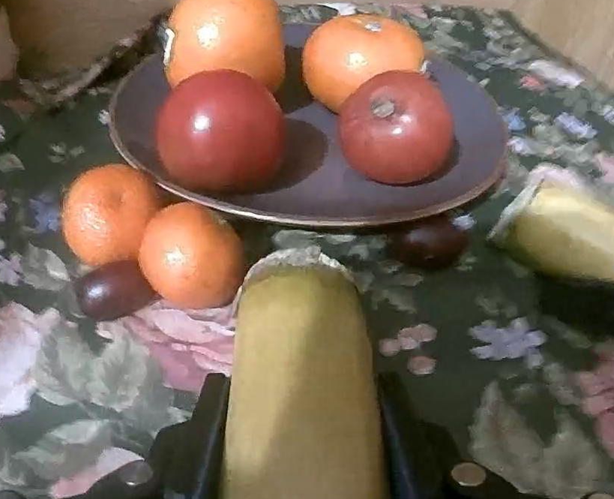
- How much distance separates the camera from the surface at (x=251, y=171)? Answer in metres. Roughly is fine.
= 0.16
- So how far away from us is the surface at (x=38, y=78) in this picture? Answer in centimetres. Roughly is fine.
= 26
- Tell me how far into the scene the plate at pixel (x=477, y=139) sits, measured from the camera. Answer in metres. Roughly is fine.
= 0.22
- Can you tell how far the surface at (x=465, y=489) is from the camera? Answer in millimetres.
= 71
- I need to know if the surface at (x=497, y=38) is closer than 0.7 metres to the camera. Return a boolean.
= True
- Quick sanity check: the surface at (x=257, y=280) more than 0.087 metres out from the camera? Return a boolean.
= True
